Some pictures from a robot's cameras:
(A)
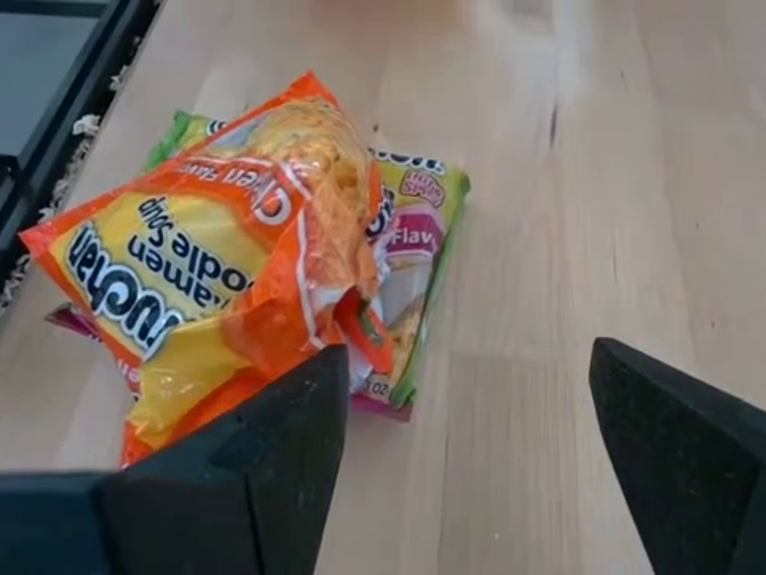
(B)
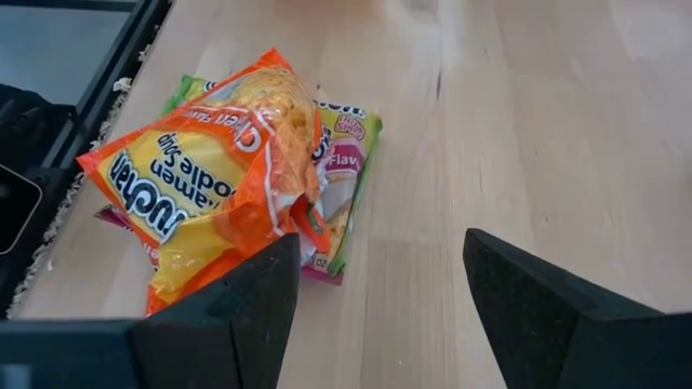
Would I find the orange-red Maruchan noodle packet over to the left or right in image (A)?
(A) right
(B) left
(B) left
